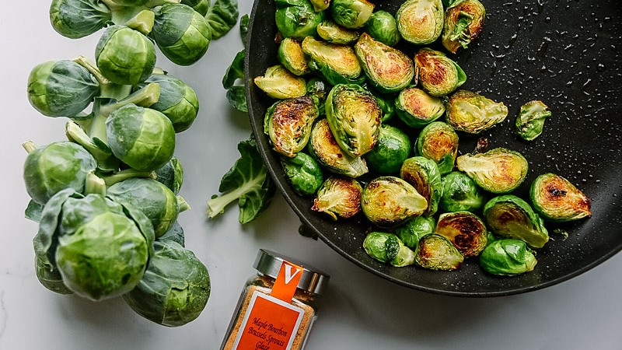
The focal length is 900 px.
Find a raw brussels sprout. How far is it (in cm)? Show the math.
Pixel: (171, 286)
Endpoints: (153, 321), (190, 250)
Apparent size = sqrt((190 - 153)^2 + (321 - 250)^2) = 80 px
True size: about 4.0 cm
Distance = focal length * true size / apparent size = 900 * 4.0 / 80 = 45.0 cm
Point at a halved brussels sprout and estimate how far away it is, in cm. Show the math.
Pixel: (495, 169)
Endpoints: (456, 165), (526, 173)
Apparent size = sqrt((526 - 456)^2 + (173 - 165)^2) = 70 px
True size: about 4.1 cm
Distance = focal length * true size / apparent size = 900 * 4.1 / 70 = 52.7 cm
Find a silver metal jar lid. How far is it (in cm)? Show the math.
Pixel: (308, 275)
Endpoints: (256, 257), (326, 285)
Apparent size = sqrt((326 - 256)^2 + (285 - 257)^2) = 75 px
True size: about 4.3 cm
Distance = focal length * true size / apparent size = 900 * 4.3 / 75 = 51.6 cm
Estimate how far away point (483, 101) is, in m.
0.526
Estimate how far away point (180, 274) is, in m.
0.457
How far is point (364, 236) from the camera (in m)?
0.530
